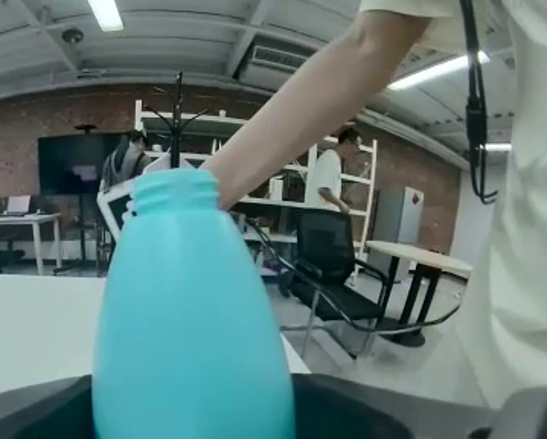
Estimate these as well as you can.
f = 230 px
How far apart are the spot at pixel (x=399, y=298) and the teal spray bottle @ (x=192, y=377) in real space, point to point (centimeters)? Just about 369.5 cm.
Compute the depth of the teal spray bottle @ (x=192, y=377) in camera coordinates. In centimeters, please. Its depth is about 4.5 cm.
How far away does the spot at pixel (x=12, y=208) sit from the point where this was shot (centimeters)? Around 175.0 cm.
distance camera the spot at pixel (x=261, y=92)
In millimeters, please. Close to 3125 mm.
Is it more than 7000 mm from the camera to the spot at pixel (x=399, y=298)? No
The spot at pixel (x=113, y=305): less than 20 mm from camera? No
